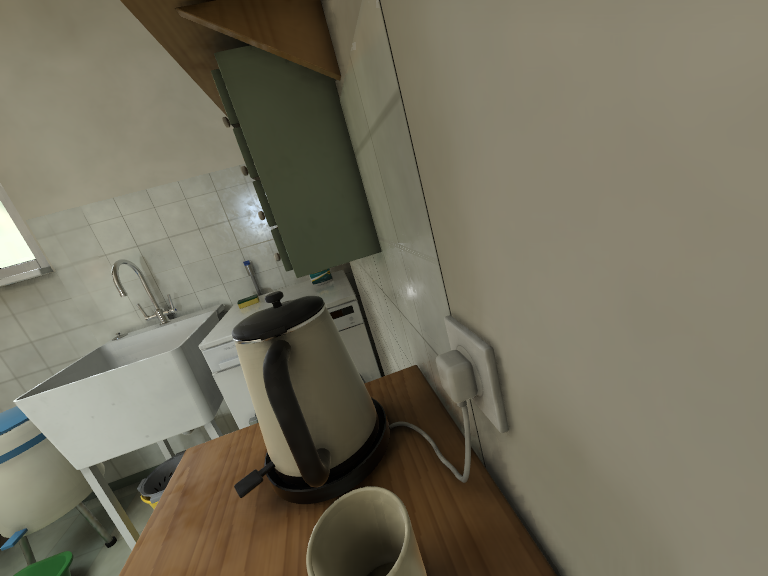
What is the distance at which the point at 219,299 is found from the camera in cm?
169.8

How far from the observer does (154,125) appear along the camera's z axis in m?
1.461

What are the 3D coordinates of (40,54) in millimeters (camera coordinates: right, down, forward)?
(-1446, -983, 1322)

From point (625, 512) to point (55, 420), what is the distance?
163.7 centimetres

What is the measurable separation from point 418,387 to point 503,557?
275 millimetres

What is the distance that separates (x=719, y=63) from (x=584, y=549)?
0.888 ft

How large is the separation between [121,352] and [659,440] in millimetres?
2008

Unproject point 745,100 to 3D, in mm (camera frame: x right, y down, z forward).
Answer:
(82, -43, 71)

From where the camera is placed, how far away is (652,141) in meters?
0.092

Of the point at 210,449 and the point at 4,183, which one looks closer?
the point at 210,449

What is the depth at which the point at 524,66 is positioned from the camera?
12.9 cm

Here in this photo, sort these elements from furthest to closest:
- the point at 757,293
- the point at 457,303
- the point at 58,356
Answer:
the point at 58,356 > the point at 457,303 > the point at 757,293

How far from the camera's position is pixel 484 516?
0.315m

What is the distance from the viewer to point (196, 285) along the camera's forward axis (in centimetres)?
165.7

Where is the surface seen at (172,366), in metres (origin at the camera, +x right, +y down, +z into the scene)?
(-0.774, 0.287, 1.149)

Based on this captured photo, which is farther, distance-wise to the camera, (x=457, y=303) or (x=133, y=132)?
(x=133, y=132)

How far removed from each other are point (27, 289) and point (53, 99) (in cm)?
88.0

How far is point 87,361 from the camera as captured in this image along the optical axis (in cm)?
141.3

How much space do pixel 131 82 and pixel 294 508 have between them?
1873 millimetres

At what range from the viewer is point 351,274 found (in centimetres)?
181.9

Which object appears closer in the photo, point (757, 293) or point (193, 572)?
point (757, 293)

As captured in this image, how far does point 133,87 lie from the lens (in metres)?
1.412

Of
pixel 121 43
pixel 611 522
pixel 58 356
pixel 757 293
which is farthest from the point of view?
pixel 58 356
